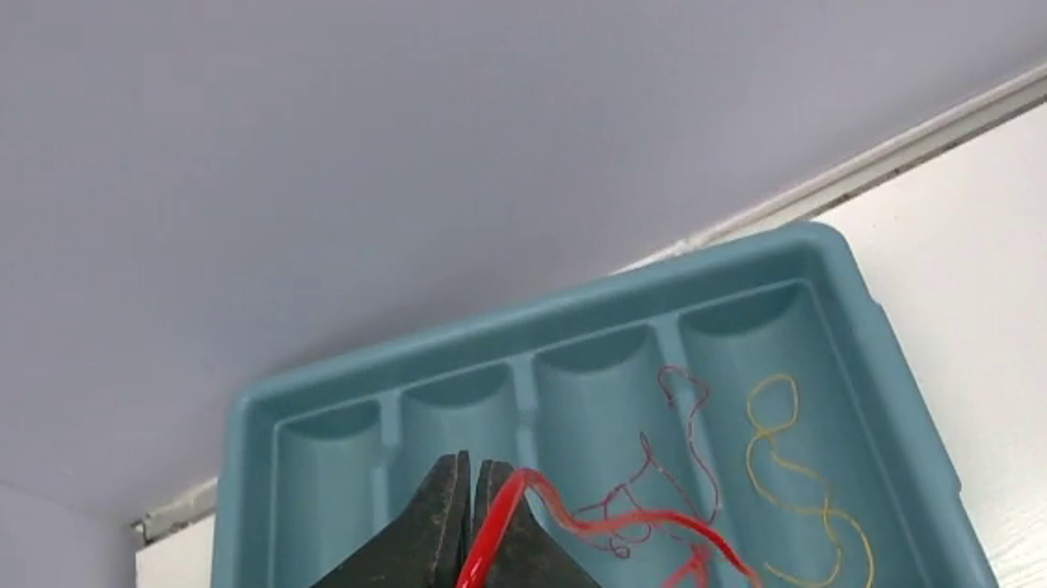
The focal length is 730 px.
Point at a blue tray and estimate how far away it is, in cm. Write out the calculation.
Pixel: (547, 384)
Opposite edges: (245, 394), (940, 441)
Apparent size = √((940 − 245)² + (441 − 394)²) = 697 px
Actual size ≈ 52.6 cm
Distance = focal length × actual size ÷ apparent size = 730 × 52.6 ÷ 697 = 55.1 cm
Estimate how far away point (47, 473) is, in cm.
64.2
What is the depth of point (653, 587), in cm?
53.6
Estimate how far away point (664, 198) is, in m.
0.624
